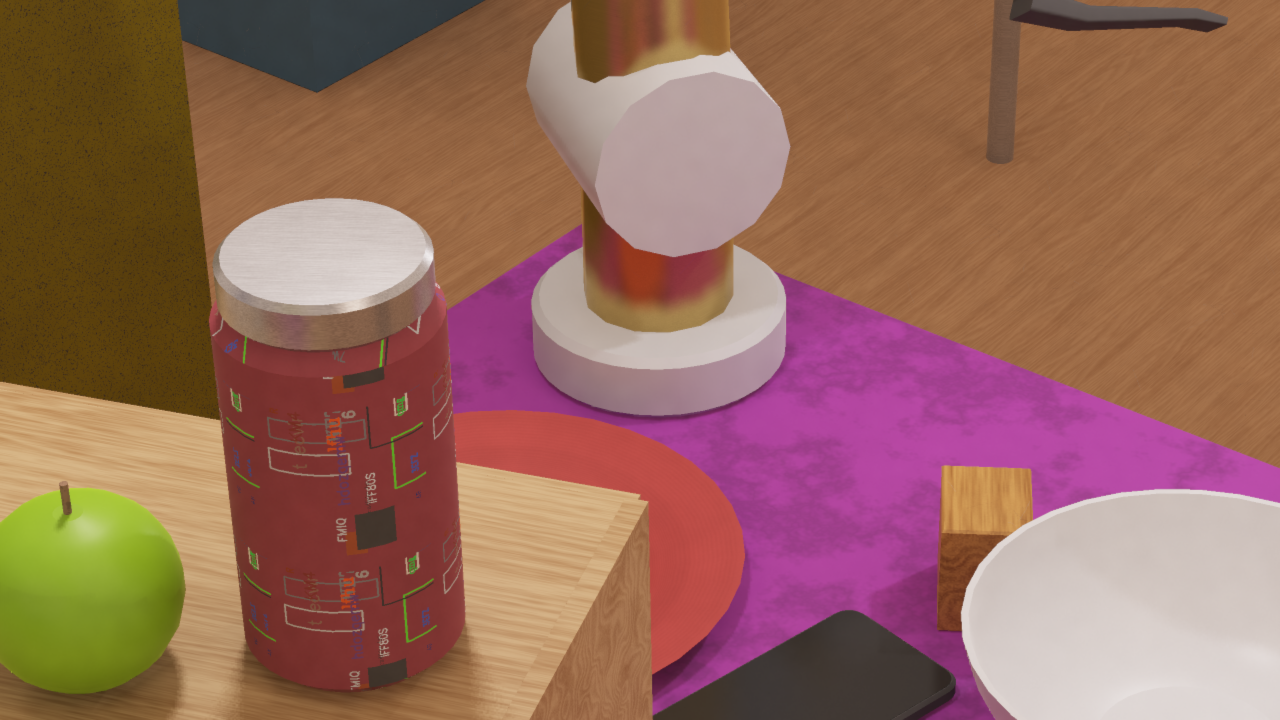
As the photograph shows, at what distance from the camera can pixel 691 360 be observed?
1467mm

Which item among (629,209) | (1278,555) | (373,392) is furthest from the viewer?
(629,209)

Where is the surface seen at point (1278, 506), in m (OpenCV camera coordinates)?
(0.275, 0.063, 1.302)

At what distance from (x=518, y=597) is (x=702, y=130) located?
0.53 meters

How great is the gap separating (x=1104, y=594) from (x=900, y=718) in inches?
4.32

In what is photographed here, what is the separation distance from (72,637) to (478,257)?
2105 mm

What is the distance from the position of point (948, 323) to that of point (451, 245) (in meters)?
0.50

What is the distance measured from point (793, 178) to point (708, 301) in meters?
1.59

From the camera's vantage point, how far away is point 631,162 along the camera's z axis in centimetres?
140.6

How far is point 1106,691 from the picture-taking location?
1295mm

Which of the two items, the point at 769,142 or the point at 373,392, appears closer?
the point at 373,392

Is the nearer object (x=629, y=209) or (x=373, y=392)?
(x=373, y=392)

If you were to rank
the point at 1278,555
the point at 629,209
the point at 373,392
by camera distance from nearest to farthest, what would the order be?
1. the point at 373,392
2. the point at 1278,555
3. the point at 629,209

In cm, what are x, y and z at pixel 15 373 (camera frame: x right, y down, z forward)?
(-38.0, 0.8, 183.6)

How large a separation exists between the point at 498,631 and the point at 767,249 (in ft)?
6.77

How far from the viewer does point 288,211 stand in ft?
2.77

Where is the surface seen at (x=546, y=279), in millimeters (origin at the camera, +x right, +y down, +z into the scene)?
(-47, -41, 1529)

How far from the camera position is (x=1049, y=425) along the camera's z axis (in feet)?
4.83

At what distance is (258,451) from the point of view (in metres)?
0.83

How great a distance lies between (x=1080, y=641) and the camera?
130.4 centimetres

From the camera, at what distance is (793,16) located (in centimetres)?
336.6

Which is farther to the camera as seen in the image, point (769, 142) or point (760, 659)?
point (769, 142)

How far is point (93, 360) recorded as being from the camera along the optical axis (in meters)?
1.89
